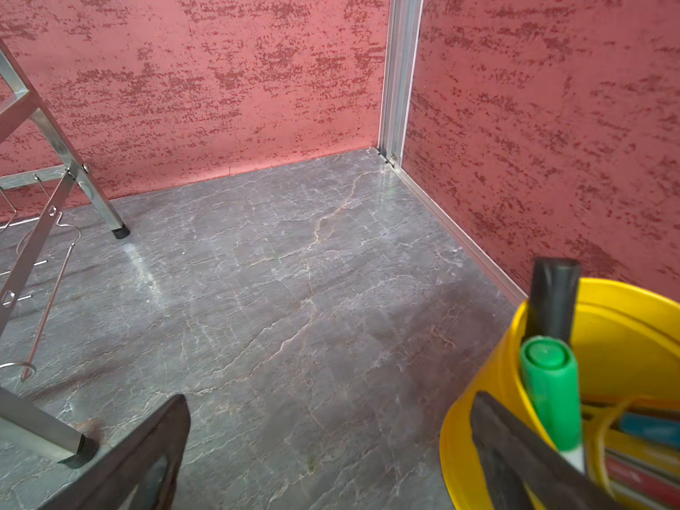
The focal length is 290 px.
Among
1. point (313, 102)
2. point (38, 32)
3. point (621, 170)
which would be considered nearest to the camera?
point (621, 170)

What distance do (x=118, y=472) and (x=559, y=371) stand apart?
11.9 centimetres

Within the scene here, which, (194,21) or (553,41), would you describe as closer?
(553,41)

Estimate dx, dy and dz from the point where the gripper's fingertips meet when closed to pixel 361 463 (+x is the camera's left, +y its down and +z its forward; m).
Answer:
(-0.019, 0.075, 0.090)

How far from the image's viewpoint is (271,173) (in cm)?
42.4

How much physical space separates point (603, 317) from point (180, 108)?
0.461 meters

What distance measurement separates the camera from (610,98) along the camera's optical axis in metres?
0.220

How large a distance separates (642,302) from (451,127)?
1.012ft

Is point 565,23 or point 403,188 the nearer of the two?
point 565,23

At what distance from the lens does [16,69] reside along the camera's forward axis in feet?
0.715

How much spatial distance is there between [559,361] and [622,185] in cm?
21.5

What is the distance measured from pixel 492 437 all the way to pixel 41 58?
49.8 centimetres

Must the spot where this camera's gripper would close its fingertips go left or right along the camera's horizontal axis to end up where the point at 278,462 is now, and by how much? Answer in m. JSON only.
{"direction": "left", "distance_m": 0.034}

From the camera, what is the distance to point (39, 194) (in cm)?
37.9

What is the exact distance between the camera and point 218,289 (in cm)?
27.9

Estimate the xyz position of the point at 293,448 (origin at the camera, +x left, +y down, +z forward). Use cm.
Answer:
(3.2, 11.9, 19.1)

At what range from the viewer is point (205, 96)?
14.69 inches

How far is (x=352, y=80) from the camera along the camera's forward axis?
17.06 inches

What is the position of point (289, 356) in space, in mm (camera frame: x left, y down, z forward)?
(42, 77, 233)

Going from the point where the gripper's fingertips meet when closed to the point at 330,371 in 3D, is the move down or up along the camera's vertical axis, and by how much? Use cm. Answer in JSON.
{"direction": "down", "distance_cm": 3.6}

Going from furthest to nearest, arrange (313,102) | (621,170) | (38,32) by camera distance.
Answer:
(313,102) > (38,32) > (621,170)

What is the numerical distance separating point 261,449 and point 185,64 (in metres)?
0.403

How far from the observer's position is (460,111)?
1.178 ft

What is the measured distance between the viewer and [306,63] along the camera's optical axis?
1.296ft

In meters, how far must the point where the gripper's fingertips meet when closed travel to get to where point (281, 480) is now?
0.121

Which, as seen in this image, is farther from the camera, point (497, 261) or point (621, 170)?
point (497, 261)

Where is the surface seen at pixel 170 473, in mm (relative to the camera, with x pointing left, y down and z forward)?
(50, 60, 83)
